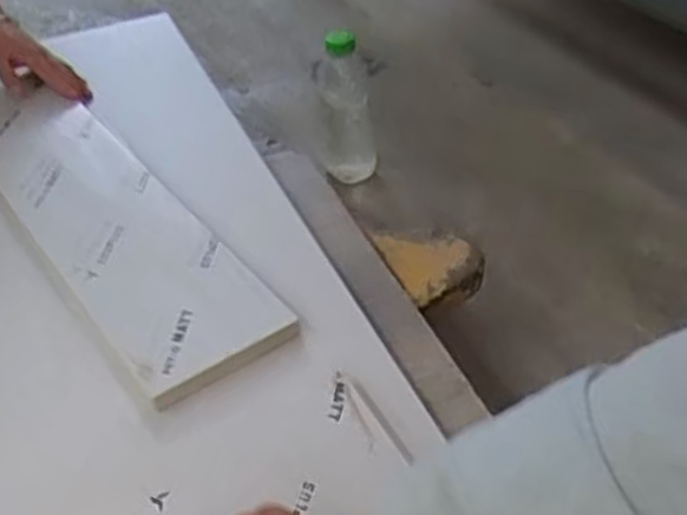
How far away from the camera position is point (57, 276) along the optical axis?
0.767 m

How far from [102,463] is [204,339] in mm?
143

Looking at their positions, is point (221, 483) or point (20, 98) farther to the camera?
point (20, 98)

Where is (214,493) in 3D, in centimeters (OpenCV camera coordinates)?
(-9.6, 17.5, 59.3)

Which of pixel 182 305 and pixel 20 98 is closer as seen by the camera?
pixel 182 305

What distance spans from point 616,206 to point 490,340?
0.282m

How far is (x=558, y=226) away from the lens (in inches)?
42.51

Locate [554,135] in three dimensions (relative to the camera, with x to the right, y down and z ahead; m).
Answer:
(0.316, -0.183, 1.232)

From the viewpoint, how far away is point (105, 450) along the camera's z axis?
0.628 meters

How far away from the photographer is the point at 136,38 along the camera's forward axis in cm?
117.7

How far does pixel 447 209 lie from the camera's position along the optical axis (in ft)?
3.666

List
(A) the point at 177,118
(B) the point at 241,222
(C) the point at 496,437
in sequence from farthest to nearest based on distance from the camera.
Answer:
1. (A) the point at 177,118
2. (B) the point at 241,222
3. (C) the point at 496,437

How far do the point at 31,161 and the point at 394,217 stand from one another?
1.598 feet

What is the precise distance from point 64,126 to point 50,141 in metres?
0.035

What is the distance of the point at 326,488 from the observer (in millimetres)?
589

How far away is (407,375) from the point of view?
70.3 cm

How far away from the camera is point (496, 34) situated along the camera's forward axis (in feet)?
5.243

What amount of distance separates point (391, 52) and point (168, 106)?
558 mm

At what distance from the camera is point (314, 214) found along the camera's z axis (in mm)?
859

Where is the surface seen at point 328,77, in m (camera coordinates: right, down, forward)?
(-0.020, -0.241, 1.089)

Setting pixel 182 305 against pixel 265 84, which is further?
pixel 265 84

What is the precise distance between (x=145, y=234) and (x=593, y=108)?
772 millimetres

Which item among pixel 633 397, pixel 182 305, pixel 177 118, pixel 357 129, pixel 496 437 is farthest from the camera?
pixel 357 129
